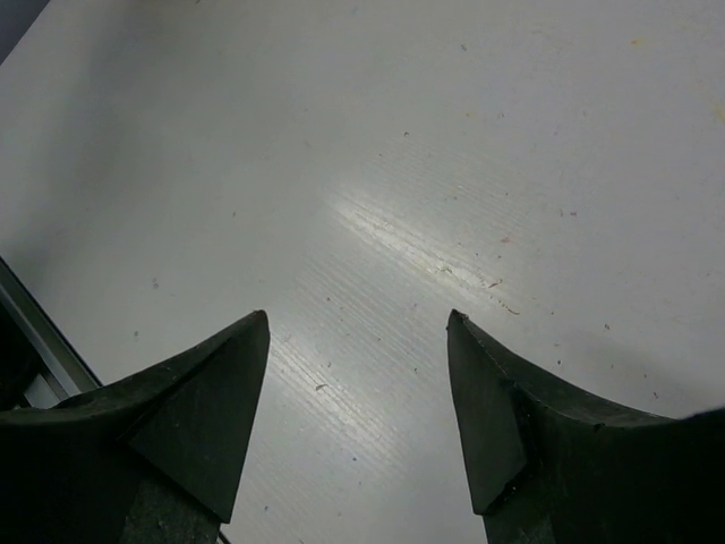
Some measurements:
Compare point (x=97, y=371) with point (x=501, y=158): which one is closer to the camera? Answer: point (x=501, y=158)
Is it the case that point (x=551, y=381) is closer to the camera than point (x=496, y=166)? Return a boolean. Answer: true
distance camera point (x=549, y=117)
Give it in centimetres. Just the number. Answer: 28.0
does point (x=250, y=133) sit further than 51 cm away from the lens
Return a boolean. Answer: false
